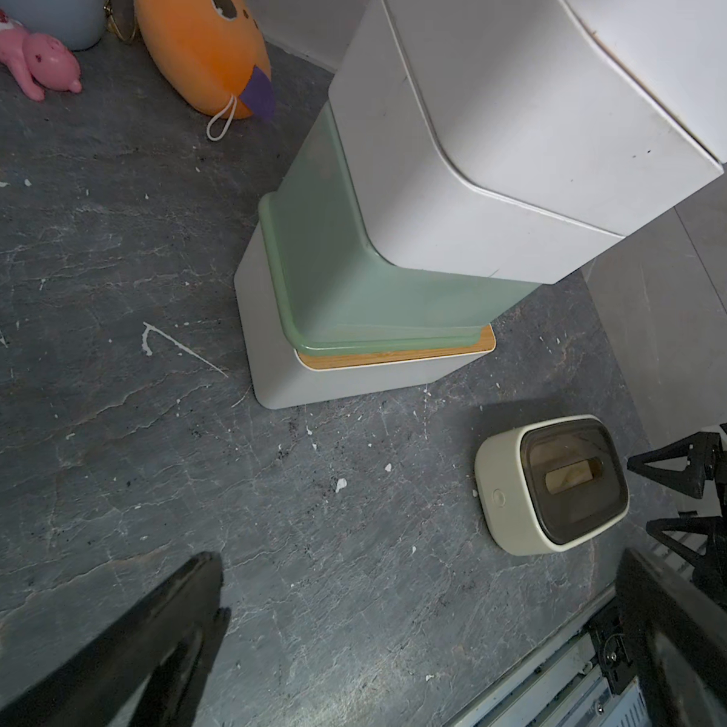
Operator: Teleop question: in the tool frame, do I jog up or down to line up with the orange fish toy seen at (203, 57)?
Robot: up
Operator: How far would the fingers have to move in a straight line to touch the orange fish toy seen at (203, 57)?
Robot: 41.8 cm
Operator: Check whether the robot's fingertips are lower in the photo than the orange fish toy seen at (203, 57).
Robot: yes
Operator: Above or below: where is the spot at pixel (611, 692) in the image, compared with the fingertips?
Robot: below
